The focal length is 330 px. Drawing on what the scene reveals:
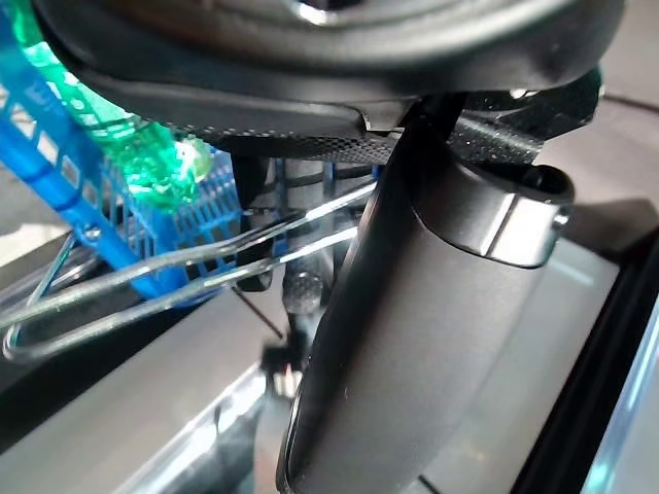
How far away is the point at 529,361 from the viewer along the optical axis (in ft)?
2.182

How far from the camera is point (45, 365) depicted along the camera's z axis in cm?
61.9
